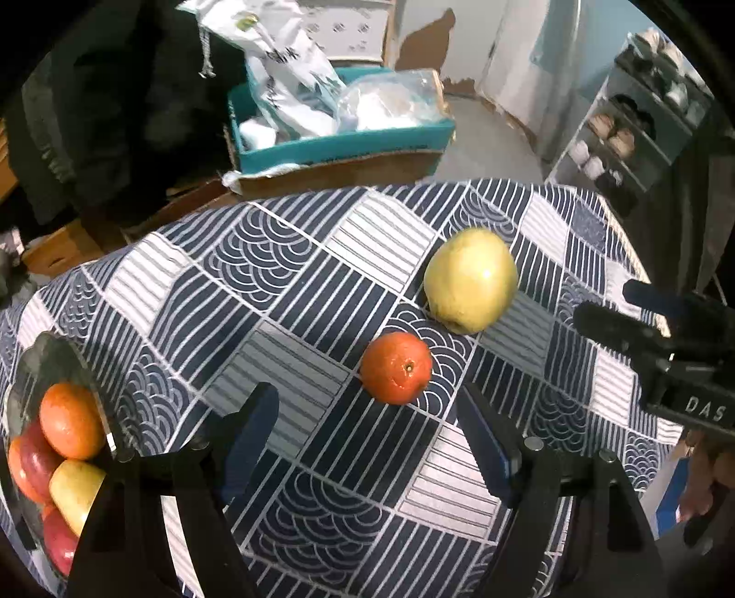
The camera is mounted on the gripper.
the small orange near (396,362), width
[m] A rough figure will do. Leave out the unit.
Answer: 0.04
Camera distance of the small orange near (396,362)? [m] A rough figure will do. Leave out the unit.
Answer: 0.16
